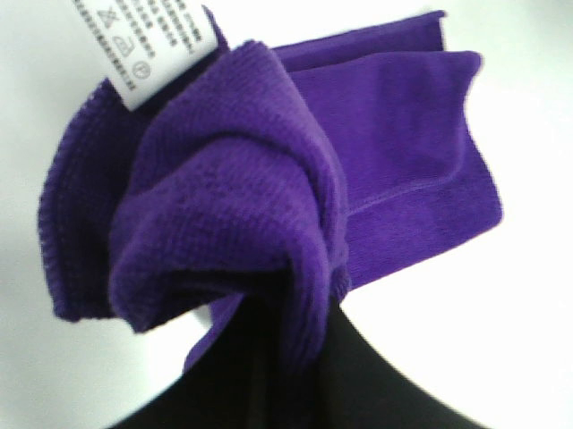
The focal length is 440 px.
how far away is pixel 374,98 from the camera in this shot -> That's 9.7 inches.
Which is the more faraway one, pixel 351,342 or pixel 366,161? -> My answer is pixel 366,161.
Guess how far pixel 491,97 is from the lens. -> Roughly 11.1 inches.
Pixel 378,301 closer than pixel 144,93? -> no
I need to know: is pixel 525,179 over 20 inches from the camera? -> no
